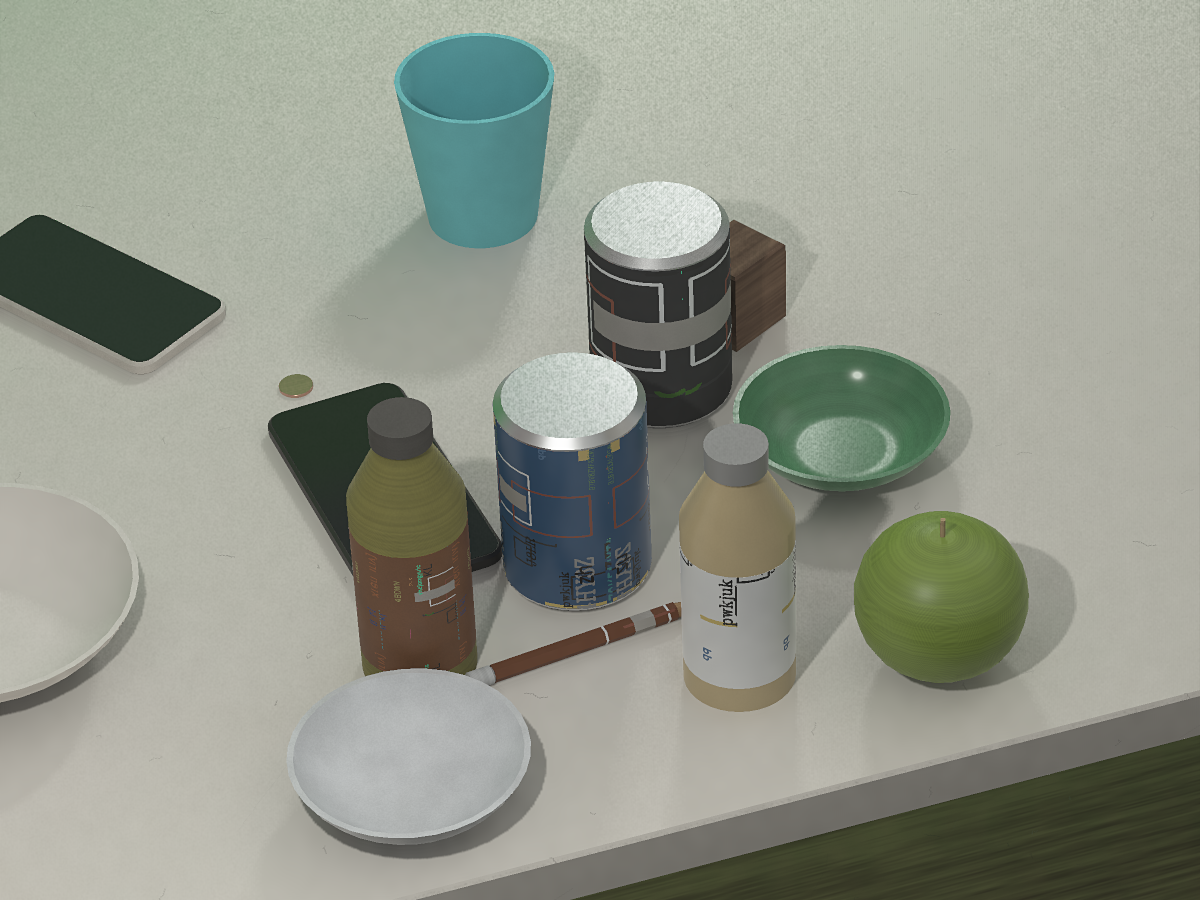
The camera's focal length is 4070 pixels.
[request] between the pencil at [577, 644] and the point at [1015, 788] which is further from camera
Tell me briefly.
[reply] The point at [1015, 788], by depth.
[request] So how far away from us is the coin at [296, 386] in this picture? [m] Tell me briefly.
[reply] It's about 2.14 metres away.
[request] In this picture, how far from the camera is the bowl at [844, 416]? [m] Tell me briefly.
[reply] It's about 2.11 metres away.
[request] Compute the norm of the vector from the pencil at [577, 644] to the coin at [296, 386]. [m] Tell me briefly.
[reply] Looks like 0.26 metres.
